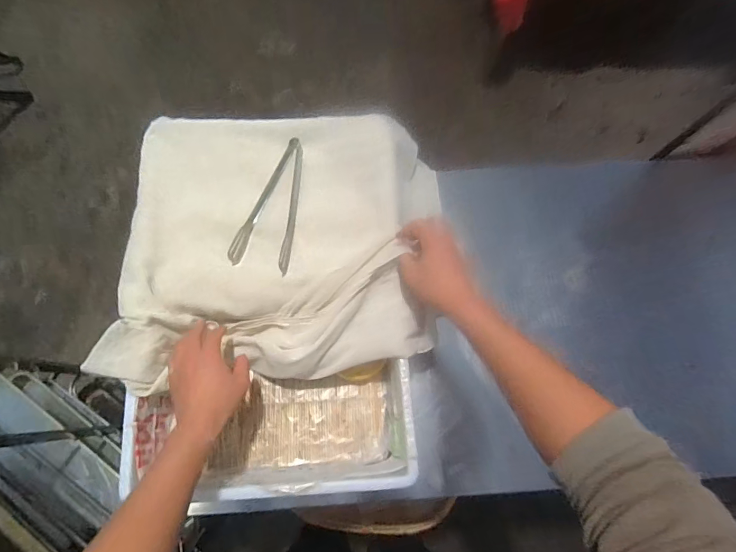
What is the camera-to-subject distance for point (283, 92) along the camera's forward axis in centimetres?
195.4

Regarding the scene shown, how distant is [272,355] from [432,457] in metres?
0.322

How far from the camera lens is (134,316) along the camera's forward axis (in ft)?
1.973

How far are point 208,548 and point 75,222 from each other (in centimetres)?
132.5

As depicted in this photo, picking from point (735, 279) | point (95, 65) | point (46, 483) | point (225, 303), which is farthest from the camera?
point (95, 65)

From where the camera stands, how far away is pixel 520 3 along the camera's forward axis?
1.531 metres

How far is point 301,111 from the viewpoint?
1989 millimetres

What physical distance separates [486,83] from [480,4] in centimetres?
33.0

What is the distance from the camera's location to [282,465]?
0.669 m

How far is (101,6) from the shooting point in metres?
1.850

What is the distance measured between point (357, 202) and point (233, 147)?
229mm

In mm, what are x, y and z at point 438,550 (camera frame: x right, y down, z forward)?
(162, 643, 966)

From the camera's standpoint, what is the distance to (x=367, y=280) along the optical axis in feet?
2.126

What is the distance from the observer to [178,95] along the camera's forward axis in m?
1.812

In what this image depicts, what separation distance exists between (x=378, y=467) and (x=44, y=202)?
1.877 m

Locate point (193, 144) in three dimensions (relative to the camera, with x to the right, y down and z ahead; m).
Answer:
(-0.290, -0.216, 0.687)

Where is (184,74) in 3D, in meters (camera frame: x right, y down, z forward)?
(-0.791, -0.863, 1.793)

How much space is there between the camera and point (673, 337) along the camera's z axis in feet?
3.877

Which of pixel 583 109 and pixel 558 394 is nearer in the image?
pixel 558 394

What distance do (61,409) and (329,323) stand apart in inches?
31.90

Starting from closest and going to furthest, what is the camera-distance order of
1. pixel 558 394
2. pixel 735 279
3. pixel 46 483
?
pixel 558 394 < pixel 46 483 < pixel 735 279

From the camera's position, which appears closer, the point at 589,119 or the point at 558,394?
the point at 558,394

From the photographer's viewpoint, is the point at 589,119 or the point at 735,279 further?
the point at 589,119
